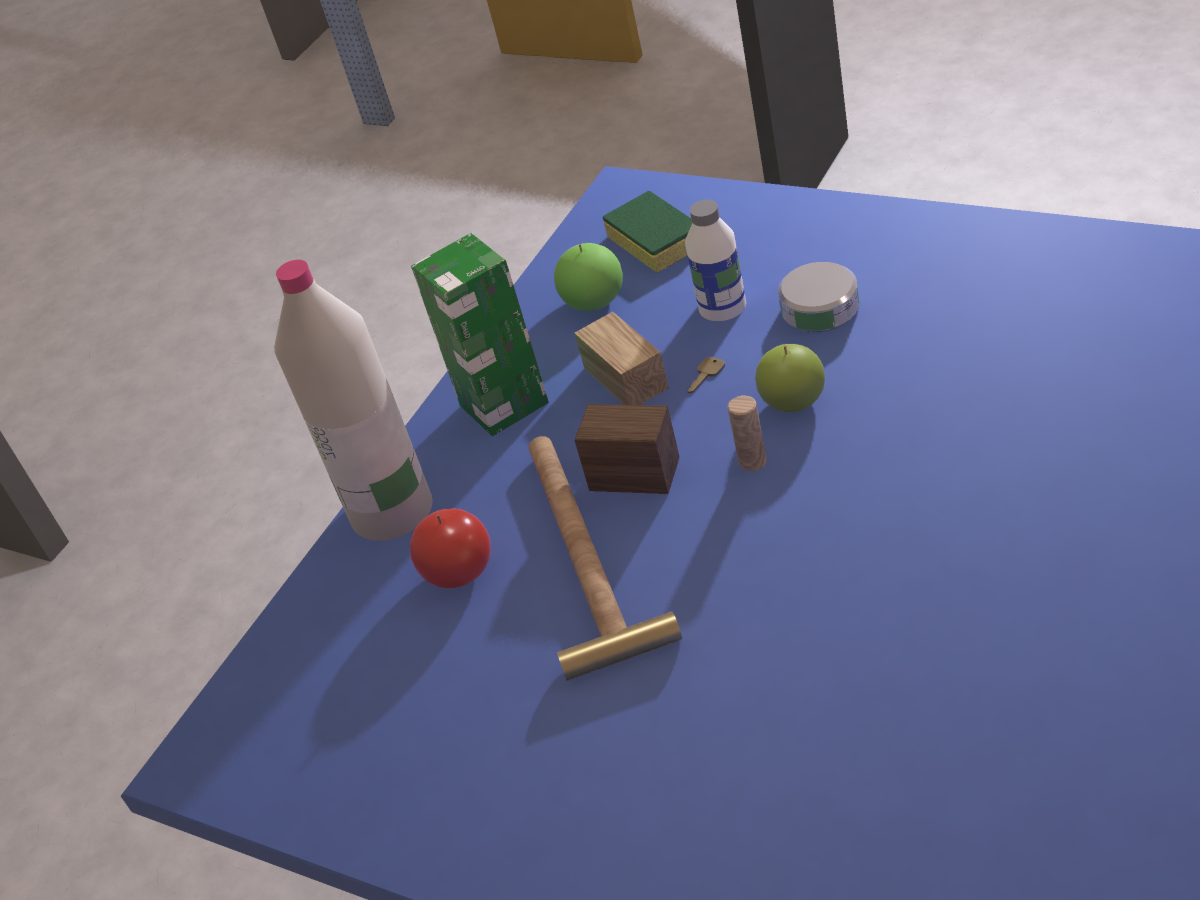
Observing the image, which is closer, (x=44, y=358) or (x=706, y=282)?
(x=706, y=282)

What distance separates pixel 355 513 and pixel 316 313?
9.41 inches

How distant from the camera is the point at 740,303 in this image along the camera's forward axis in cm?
175.4

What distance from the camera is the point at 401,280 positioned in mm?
3278

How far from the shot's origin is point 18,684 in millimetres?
2650

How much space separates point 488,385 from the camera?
5.430 feet

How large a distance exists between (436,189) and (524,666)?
2.212 meters

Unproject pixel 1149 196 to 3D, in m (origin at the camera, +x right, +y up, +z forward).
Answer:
(1.027, 0.474, 2.981)

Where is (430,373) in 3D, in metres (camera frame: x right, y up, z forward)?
(-0.322, 0.146, 3.034)

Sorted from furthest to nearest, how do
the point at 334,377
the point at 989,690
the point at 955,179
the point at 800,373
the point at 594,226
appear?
the point at 955,179 → the point at 594,226 → the point at 800,373 → the point at 334,377 → the point at 989,690

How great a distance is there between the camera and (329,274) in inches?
131.82

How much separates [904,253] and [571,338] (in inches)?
15.10

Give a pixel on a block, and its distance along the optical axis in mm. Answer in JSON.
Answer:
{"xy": [627, 448], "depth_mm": 1544}

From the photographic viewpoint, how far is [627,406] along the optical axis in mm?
1573

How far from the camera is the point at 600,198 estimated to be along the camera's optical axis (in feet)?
6.502

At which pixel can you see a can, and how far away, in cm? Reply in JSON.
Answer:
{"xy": [818, 296], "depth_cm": 169.8}

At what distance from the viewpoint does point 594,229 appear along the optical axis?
1936 mm

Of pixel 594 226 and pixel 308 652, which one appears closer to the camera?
pixel 308 652

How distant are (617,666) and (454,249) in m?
0.469
